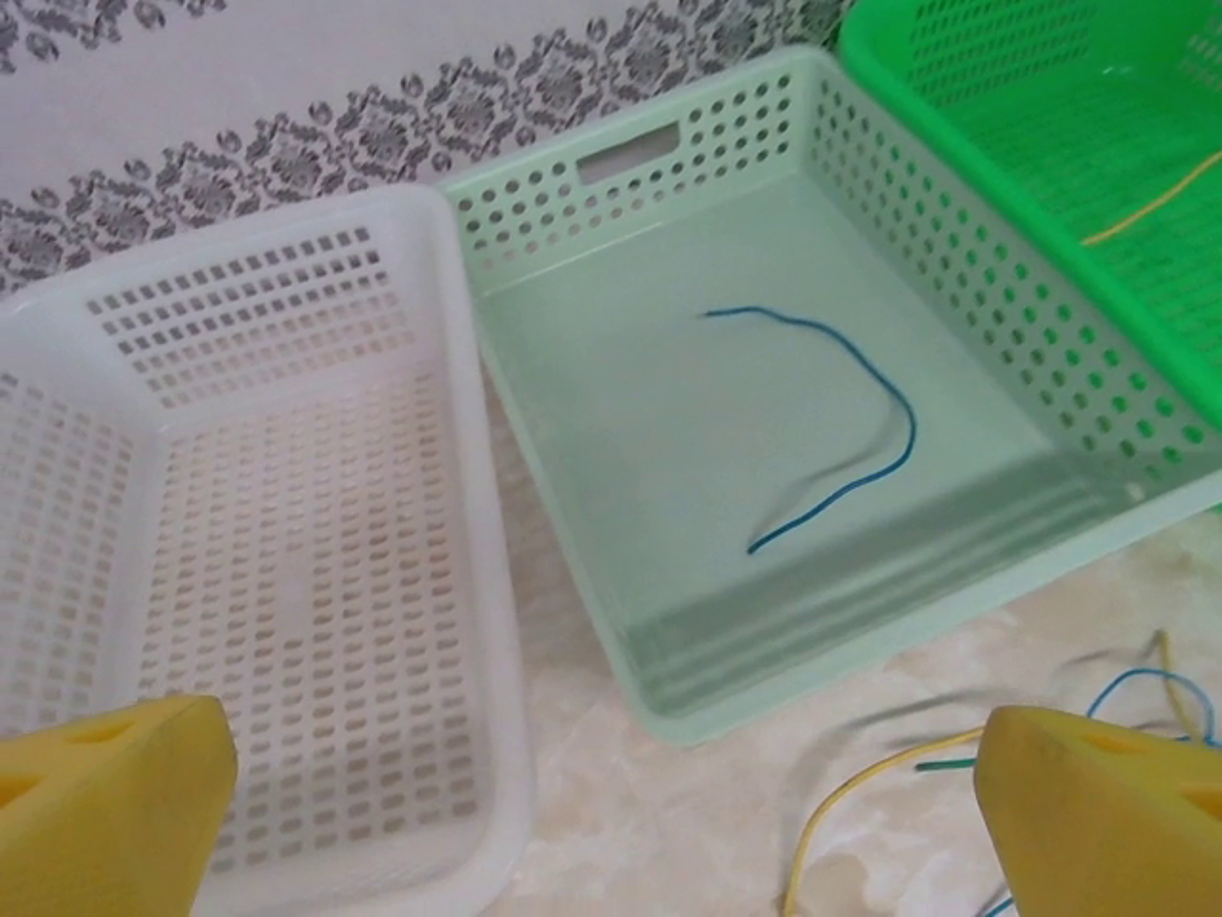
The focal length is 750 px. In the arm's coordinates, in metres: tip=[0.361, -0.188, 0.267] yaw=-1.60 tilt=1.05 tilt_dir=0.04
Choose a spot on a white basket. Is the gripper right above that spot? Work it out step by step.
White basket: pixel (252, 511)
Going straight down, the gripper lands at: (671, 893)
Offset right in the picture ≈ -0.228 m
Offset up in the picture ≈ 0.189 m
Picture right, in the arm's axes = (cos(yaw), sin(yaw)) = (cos(-1.60), sin(-1.60)) = (-0.029, -1.000)
Picture up, in the arm's axes = (-sin(yaw), cos(yaw)) = (1.000, -0.029)
Move = offset right × picture right + offset up × picture up = -0.228 × (-0.029, -1.000) + 0.189 × (1.000, -0.029) = (0.196, 0.223) m
Goal = tip + move = (0.361, -0.188) + (0.196, 0.223) = (0.557, 0.035) m
Length of the move = √(0.196² + 0.223²) = 0.297 m
Lined up (within 0.02 m)? 0.297 ≥ 0.02, so no
